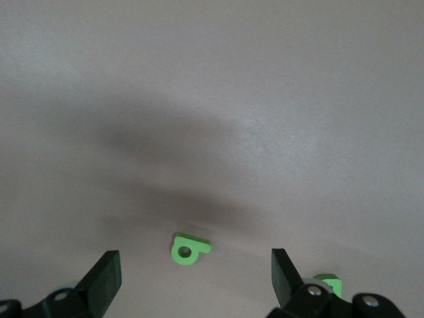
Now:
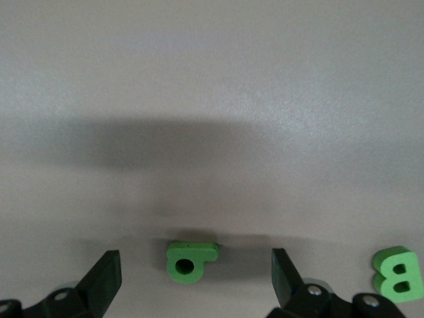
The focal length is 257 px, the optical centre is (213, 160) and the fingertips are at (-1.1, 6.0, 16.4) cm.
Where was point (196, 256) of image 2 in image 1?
[194, 246]
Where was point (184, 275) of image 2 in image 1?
[182, 258]
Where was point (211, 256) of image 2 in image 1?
[205, 248]
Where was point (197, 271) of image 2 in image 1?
[192, 257]
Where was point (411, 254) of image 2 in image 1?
[338, 281]
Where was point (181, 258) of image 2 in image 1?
[182, 245]
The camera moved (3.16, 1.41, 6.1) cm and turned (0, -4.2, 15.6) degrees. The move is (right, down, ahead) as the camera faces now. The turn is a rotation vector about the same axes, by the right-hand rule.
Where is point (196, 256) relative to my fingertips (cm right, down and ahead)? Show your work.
Match in image 1: (194, 246)
Lens distortion: small
Corrected for the turn = (194, 246) rotated by (0, 4.2, -15.6) degrees = (236, 245)
Disparity in x = 236 - 196 = 40 px
Pixels from centre = 236 - 213 = 23 px
Depth = (focal length * move right - pixels from centre * move ahead) / disparity = (257 * 3.16 - 23 * 6.1) / 40 = (812.12 - 140.3) / 40 = 671.82 / 40 = 16.8 cm
Right of the camera = (x - centre x) * depth / focal length = (196 - 213) * 16.8 / 257 = -1.1 cm
Down from the camera = (y - centre y) * depth / focal length = (256 - 160) * 16.8 / 257 = 6.3 cm
From the fingertips = (right, down, depth) - fingertips = (-1.1, 6.3, 16.8) - (-1.1, 6.0, 16.4) = (0.0, 0.3, 0.4) cm
Would closing now pinch that exact spot? yes
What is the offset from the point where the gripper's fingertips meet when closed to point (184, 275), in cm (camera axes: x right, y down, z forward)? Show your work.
Match in image 1: (182, 258)
Lens distortion: small
Corrected for the turn = (182, 258) rotated by (0, 4.2, -15.6) degrees = (228, 260)
Disparity in x = 228 - 184 = 44 px
Pixels from centre = 228 - 213 = 15 px
Depth = (focal length * move right - pixels from centre * move ahead) / disparity = (257 * 3.16 - 15 * 6.1) / 44 = (812.12 - 91.5) / 44 = 720.62 / 44 = 16.4 cm
Right of the camera = (x - centre x) * depth / focal length = (184 - 213) * 16.4 / 257 = -1.9 cm
Down from the camera = (y - centre y) * depth / focal length = (275 - 160) * 16.4 / 257 = 7.3 cm
From the fingertips = (right, down, depth) - fingertips = (-1.9, 7.3, 16.4) - (-1.1, 6.0, 16.4) = (-0.8, 1.3, 0.0) cm
Would closing now pinch that exact spot? maybe
